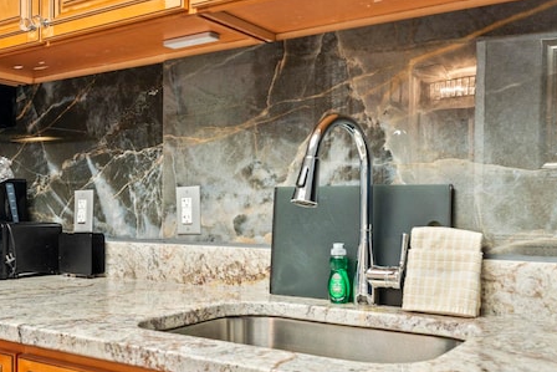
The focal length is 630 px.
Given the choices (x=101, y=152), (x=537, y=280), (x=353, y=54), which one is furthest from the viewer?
(x=101, y=152)

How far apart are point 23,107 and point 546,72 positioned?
1.72 m

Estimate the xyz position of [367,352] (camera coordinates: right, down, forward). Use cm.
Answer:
(18, 34, 130)

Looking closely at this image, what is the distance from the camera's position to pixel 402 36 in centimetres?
147

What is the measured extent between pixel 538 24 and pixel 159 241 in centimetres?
111

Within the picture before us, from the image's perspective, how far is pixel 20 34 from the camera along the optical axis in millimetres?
1665

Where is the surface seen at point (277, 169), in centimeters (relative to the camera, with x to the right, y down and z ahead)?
(0, -4, 164)

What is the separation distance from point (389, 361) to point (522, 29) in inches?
28.8

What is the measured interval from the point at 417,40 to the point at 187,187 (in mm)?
742

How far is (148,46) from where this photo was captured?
1720mm

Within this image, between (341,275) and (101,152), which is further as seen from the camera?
(101,152)

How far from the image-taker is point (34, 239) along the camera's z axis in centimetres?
186

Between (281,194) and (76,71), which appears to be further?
(76,71)

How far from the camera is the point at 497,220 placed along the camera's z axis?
136cm

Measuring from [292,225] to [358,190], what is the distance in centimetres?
19

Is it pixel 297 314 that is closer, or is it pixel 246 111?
pixel 297 314

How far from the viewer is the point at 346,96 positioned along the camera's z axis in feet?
5.06

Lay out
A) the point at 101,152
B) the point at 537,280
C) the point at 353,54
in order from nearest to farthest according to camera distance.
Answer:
the point at 537,280 → the point at 353,54 → the point at 101,152

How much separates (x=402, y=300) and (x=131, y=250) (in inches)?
32.8

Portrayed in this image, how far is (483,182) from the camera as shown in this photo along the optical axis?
4.50 ft

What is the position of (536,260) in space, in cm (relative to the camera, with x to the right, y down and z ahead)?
(50, 15, 128)

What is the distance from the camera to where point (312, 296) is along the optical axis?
58.1 inches

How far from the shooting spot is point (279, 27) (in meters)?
1.55
